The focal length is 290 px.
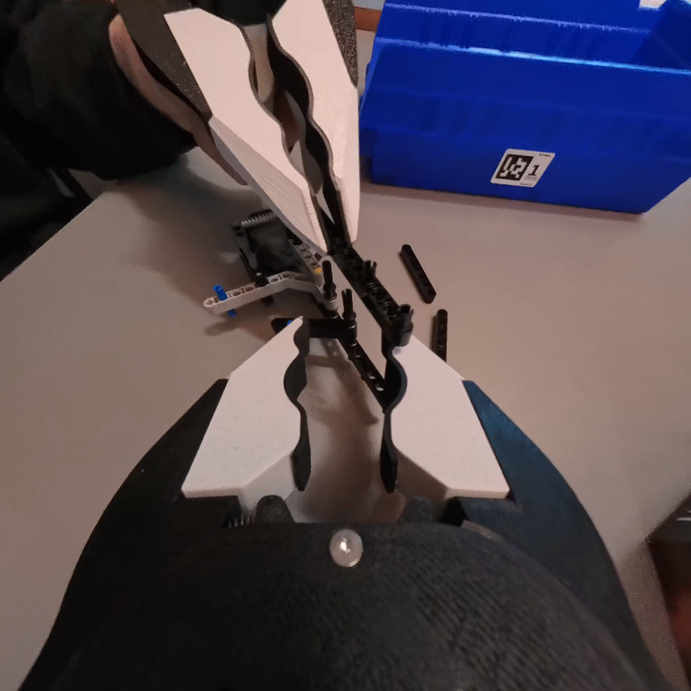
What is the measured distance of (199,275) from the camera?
219 millimetres

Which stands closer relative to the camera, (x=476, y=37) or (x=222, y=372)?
(x=222, y=372)

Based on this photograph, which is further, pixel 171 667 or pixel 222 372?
pixel 222 372

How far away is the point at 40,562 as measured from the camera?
0.13 metres

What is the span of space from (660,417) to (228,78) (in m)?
0.29

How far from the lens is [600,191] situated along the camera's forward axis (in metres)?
0.26

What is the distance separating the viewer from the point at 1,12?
19.5 centimetres

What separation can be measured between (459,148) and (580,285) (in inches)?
5.92

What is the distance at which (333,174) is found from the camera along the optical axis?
11.7 centimetres

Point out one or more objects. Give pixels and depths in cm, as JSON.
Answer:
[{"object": "table", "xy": [112, 374], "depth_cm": 17.7}, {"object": "blue bin", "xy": [523, 93], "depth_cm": 20.4}]

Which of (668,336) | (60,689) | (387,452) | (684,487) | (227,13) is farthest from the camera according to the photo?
(668,336)

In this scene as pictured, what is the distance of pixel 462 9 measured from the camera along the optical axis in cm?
31.0

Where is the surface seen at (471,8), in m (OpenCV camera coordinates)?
(0.134, -0.359, 0.309)

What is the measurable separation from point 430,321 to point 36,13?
0.35 meters

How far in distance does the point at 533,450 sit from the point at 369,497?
0.336 ft

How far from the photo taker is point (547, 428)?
0.570ft

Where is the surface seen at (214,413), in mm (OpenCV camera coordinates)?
(-36, 19, 80)

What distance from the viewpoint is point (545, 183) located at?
0.860 ft
